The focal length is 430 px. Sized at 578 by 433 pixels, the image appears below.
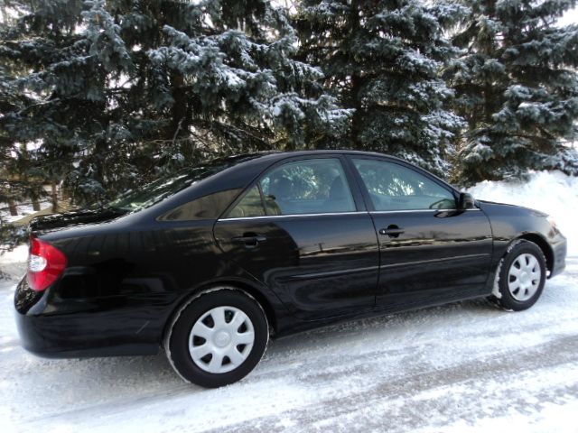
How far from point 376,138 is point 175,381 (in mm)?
6564

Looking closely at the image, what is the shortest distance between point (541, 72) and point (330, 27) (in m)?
5.49

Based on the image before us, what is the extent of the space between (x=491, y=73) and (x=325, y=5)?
4.79m

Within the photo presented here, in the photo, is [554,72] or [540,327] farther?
[554,72]

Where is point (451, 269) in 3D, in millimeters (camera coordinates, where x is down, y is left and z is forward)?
(440, -1351, 3609)

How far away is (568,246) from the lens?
6.52 m

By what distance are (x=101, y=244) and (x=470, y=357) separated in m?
2.62

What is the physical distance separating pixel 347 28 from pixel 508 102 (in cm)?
426

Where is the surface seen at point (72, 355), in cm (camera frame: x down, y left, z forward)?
(81, 126, 253)

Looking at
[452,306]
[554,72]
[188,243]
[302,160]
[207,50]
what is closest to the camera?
[188,243]

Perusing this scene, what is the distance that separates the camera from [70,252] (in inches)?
97.2

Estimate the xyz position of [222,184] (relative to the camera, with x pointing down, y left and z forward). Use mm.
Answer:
(-217, 450, 2938)

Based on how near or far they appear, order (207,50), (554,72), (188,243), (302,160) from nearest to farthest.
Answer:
(188,243) → (302,160) → (207,50) → (554,72)

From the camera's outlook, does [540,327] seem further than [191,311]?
Yes

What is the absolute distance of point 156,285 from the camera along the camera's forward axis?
261 cm

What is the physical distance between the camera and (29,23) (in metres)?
6.12

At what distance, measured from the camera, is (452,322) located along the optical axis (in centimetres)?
381

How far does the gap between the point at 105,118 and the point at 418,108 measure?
578 centimetres

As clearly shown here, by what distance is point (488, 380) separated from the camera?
281 cm

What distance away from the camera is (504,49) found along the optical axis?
10.8 m

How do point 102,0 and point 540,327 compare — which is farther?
point 102,0

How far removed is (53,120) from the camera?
5.97 m

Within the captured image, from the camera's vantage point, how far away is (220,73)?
17.7 feet
